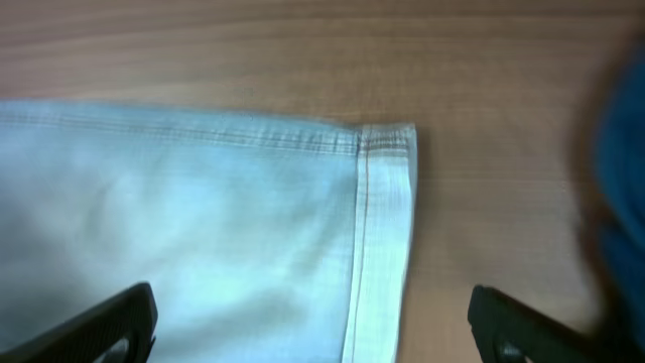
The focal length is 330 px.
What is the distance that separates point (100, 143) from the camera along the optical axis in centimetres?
26.1

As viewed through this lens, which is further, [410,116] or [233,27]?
[233,27]

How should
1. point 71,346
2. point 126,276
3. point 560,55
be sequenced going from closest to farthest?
point 71,346 < point 560,55 < point 126,276

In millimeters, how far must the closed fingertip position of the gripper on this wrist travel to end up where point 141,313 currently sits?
48

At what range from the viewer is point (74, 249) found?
0.883 ft

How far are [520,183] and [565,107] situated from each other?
5.2 centimetres

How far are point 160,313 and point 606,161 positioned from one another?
1.036ft

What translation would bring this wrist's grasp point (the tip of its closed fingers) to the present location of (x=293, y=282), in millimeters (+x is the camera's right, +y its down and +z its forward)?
(-18, 38, 138)

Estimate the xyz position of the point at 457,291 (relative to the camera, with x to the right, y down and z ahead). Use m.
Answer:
(0.090, 0.073, 0.212)

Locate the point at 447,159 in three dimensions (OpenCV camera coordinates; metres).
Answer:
(0.083, -0.013, 0.211)

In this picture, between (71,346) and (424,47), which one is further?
(424,47)

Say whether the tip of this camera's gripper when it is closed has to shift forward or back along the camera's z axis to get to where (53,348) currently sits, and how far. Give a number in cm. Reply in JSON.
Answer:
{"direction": "back", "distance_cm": 3.6}

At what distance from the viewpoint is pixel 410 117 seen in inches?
8.44

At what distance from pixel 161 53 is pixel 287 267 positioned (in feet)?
0.61

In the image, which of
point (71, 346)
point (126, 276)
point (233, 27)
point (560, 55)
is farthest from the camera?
point (126, 276)

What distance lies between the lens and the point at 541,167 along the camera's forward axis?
201 mm

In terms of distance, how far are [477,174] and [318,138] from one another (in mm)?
106

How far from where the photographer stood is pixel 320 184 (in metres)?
0.23

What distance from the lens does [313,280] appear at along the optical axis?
230 mm

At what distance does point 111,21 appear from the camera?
255 millimetres

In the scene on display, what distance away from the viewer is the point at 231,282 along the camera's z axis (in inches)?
9.55

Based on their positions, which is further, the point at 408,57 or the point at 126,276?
the point at 126,276

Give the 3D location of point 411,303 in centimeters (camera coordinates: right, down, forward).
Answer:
(6.2, 8.2, 21.8)

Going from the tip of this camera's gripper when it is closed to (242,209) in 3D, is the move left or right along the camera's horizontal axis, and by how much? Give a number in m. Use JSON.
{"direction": "left", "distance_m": 0.056}

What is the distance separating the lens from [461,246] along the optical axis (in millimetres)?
211

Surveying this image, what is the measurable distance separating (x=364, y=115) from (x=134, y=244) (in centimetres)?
20.4

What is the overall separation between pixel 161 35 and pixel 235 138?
0.10 meters
